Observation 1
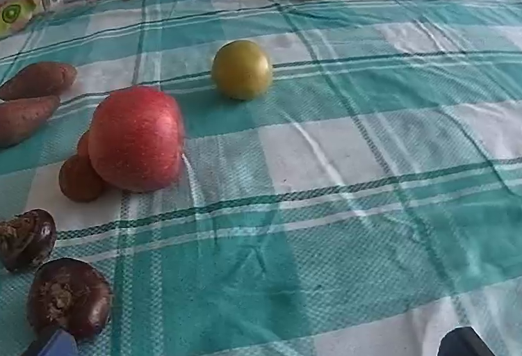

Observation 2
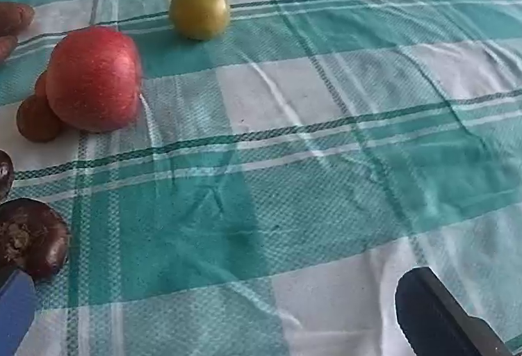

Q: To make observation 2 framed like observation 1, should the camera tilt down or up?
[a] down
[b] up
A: [b] up
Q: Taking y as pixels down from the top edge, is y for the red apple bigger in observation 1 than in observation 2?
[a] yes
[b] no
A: [a] yes
